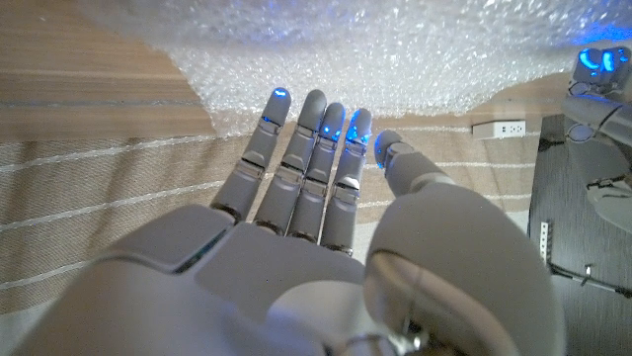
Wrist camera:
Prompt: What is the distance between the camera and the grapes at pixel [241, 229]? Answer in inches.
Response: I don't see any grapes in this image.

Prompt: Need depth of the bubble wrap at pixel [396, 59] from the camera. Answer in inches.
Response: About 7.7 in

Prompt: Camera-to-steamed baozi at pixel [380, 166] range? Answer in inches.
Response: I don't see a steamed baozi.

